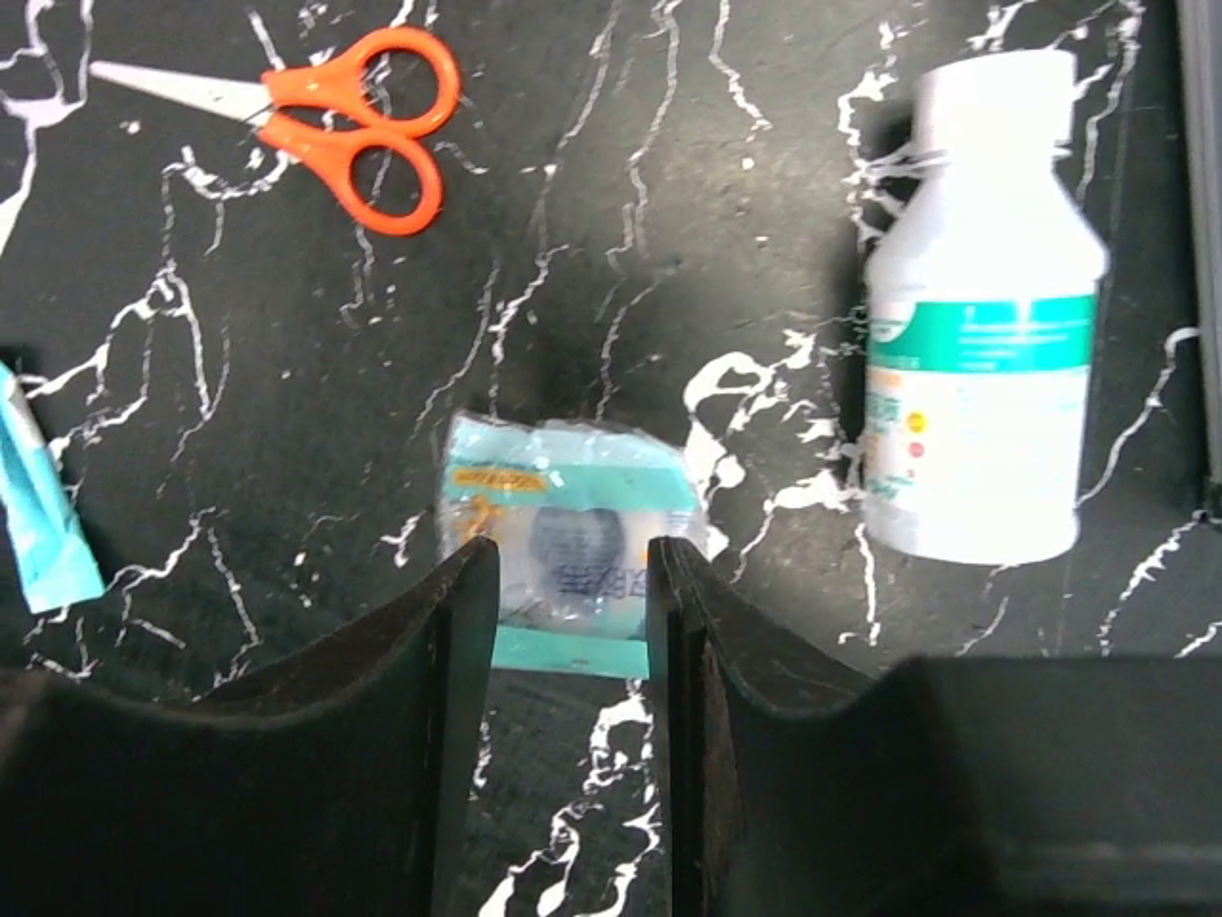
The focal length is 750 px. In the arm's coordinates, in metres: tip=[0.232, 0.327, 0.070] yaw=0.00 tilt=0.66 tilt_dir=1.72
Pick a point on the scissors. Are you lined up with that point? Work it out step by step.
Scissors: pixel (329, 86)
Where the gripper would land if lowered straight down: (594, 497)
Offset right in the picture ≈ -0.065 m
Offset up in the picture ≈ 0.098 m
Picture right, in the arm's axes = (cos(yaw), sin(yaw)) = (cos(0.00), sin(0.00)) = (1.000, 0.000)
Picture up, in the arm's axes = (-sin(yaw), cos(yaw)) = (0.000, 1.000)
Move = offset right × picture right + offset up × picture up = -0.065 × (1.000, 0.000) + 0.098 × (0.000, 1.000) = (-0.065, 0.098) m
Target = tip + move = (0.232, 0.327) + (-0.065, 0.098) = (0.167, 0.425) m
Length of the move = √((-0.065)² + 0.098²) = 0.118 m
Lined up (within 0.02 m)? 0.118 ≥ 0.02, so no
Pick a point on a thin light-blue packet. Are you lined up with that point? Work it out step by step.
Thin light-blue packet: pixel (58, 564)
Where the gripper would land if lowered straight down: (594, 497)
Offset right in the picture ≈ -0.157 m
Offset up in the picture ≈ -0.027 m
Picture right, in the arm's axes = (cos(yaw), sin(yaw)) = (cos(0.00), sin(0.00)) = (1.000, 0.000)
Picture up, in the arm's axes = (-sin(yaw), cos(yaw)) = (0.000, 1.000)
Move = offset right × picture right + offset up × picture up = -0.157 × (1.000, 0.000) + (-0.027) × (0.000, 1.000) = (-0.157, -0.027) m
Target = tip + move = (0.232, 0.327) + (-0.157, -0.027) = (0.075, 0.300) m
Length of the move = √((-0.157)² + (-0.027)²) = 0.159 m
Lined up (within 0.02 m)? 0.159 ≥ 0.02, so no
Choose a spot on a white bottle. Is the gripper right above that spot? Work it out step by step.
White bottle: pixel (986, 272)
Where the gripper would land if lowered straight down: (594, 497)
Offset right in the picture ≈ 0.079 m
Offset up in the picture ≈ 0.054 m
Picture right, in the arm's axes = (cos(yaw), sin(yaw)) = (cos(0.00), sin(0.00)) = (1.000, 0.000)
Picture up, in the arm's axes = (-sin(yaw), cos(yaw)) = (0.000, 1.000)
Move = offset right × picture right + offset up × picture up = 0.079 × (1.000, 0.000) + 0.054 × (0.000, 1.000) = (0.079, 0.054) m
Target = tip + move = (0.232, 0.327) + (0.079, 0.054) = (0.311, 0.381) m
Length of the move = √(0.079² + 0.054²) = 0.096 m
Lined up (within 0.02 m)? 0.096 ≥ 0.02, so no
